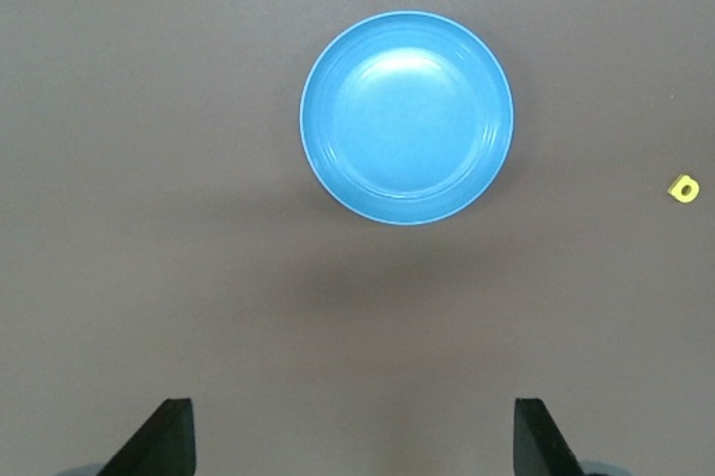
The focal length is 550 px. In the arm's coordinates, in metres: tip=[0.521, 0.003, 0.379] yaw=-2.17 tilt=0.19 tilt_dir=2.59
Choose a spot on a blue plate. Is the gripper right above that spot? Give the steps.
Blue plate: at (405, 100)
Where the gripper would land: (374, 161)
Error right in the picture ≈ 0.030 m
Error up in the picture ≈ 0.058 m
Picture right, in the arm's axes = (cos(yaw), sin(yaw)) = (cos(-2.17), sin(-2.17)) = (-0.564, -0.826)
Picture up, in the arm's axes = (-sin(yaw), cos(yaw)) = (0.826, -0.564)
Move = error right · picture right + error up · picture up = 0.030 · (-0.564, -0.826) + 0.058 · (0.826, -0.564) = (0.031, -0.057) m
Goal = tip + move = (0.521, 0.003) + (0.031, -0.057) = (0.552, -0.054) m
Length of the move = √(0.031² + (-0.057)²) = 0.065 m
Lined up (within 0.02 m)? 0.065 ≥ 0.02, so no
